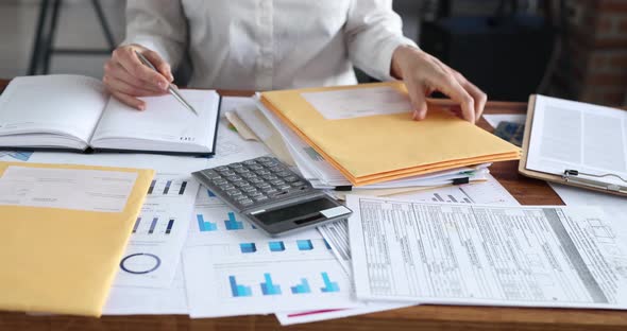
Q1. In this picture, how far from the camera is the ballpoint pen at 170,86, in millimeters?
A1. 1268 mm.

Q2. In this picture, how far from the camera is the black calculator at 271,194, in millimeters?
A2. 1075 mm.

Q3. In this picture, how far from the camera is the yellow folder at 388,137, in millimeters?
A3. 1174 mm.

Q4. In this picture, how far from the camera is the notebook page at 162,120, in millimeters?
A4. 1224 mm.

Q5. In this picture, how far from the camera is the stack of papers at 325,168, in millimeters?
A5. 1120 mm.

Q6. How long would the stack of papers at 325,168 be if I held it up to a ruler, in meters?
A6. 0.30 m.

